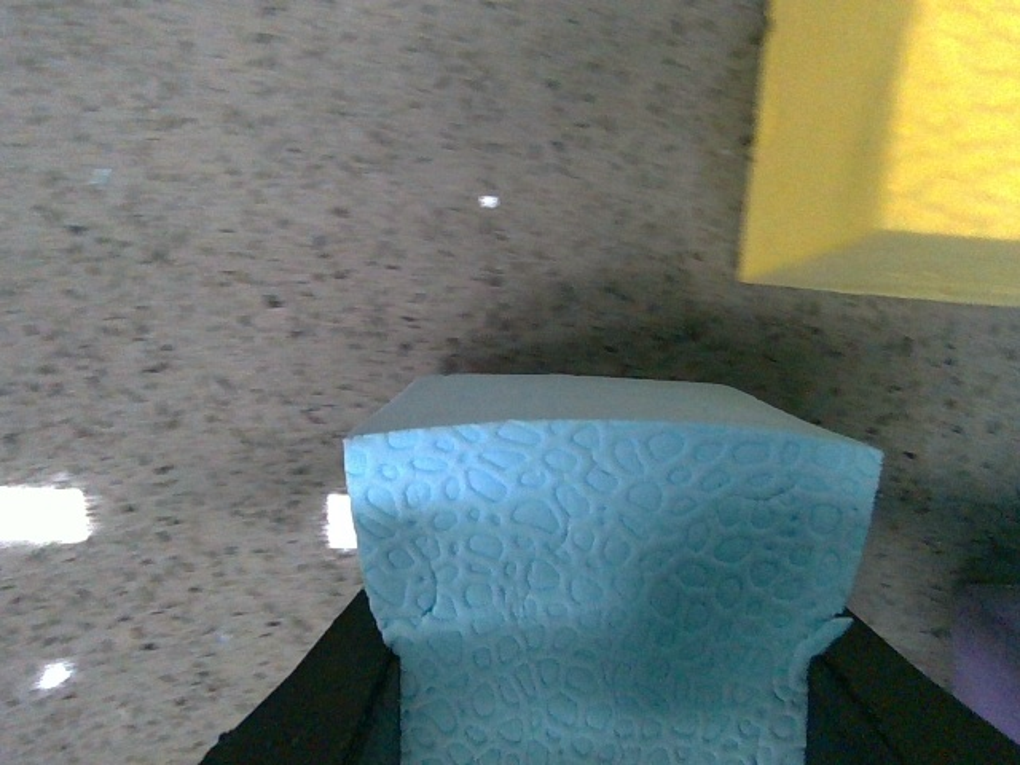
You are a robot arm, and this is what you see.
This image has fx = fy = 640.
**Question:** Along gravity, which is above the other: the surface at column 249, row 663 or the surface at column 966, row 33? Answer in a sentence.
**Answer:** It's the surface at column 966, row 33.

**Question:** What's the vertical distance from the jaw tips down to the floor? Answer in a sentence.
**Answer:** The tips are 2.9 cm up.

